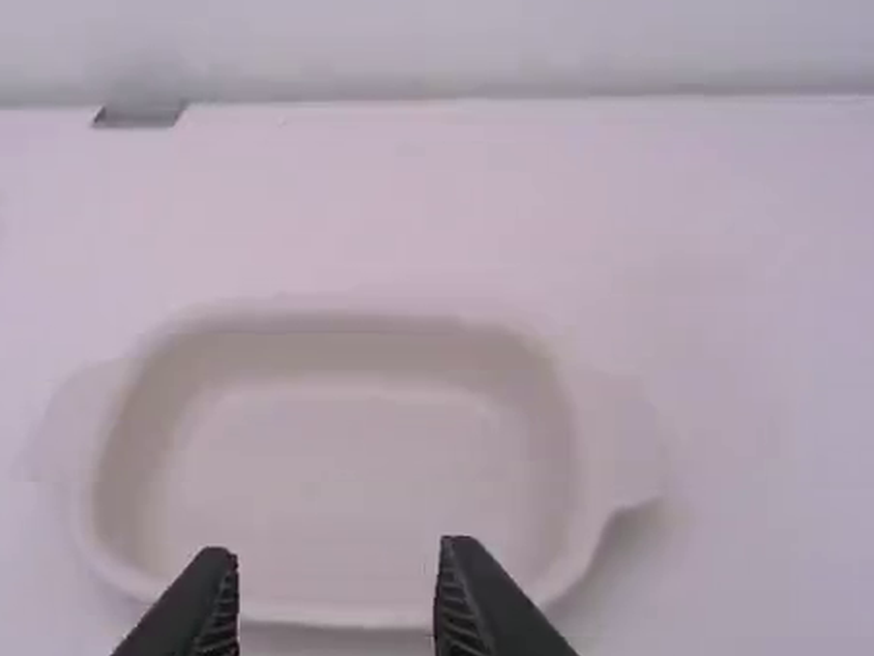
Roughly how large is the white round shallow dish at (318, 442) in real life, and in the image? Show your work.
True size ≈ 22.0 cm
Opposite edges: (63, 457), (658, 480)
Size in the image = √((658 − 63)² + (480 − 457)²) = 595 px
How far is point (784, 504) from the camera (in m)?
0.296
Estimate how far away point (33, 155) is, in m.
0.532
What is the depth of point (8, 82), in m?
0.595
